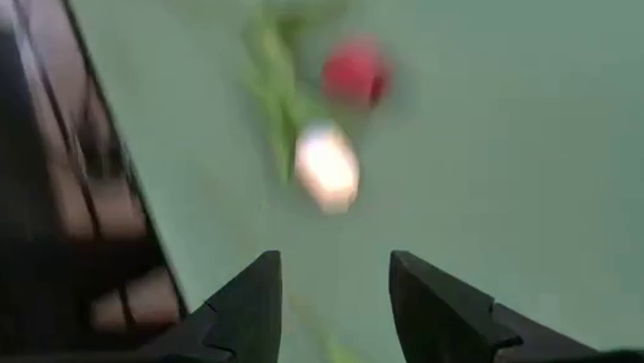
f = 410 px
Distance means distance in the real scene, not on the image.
The Euclidean distance from point (x=189, y=261) to point (x=163, y=197) measures 0.066m.
Relative to the camera, point (x=236, y=6) sits at a depth of 0.318m.
Seen from the camera, point (x=189, y=261) lies at a depth of 0.356m.
The distance from the camera to point (x=352, y=338) exceeds that to point (x=464, y=119) by 0.038m.
Measured in 3D, the distance from point (x=350, y=13) to point (x=352, y=338) is 0.210m.
Comparing point (x=163, y=197) and point (x=350, y=13), the smaller distance from the camera belongs to point (x=350, y=13).
